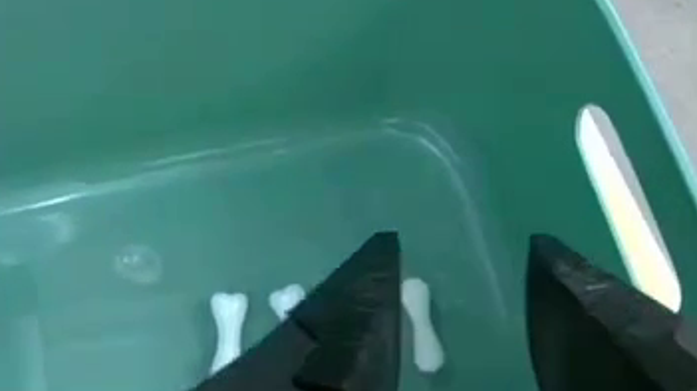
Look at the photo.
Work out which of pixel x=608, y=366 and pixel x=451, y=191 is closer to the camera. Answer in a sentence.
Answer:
Pixel x=608, y=366 sits closer.
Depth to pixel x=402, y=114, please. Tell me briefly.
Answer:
19.5cm.
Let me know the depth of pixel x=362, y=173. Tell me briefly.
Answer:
19.3cm.
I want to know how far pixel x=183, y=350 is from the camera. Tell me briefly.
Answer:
17.4cm or so.
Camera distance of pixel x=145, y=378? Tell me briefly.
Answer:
Roughly 17.2cm.
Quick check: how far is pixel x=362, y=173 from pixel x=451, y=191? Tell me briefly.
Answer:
Somewhere around 2.7cm.
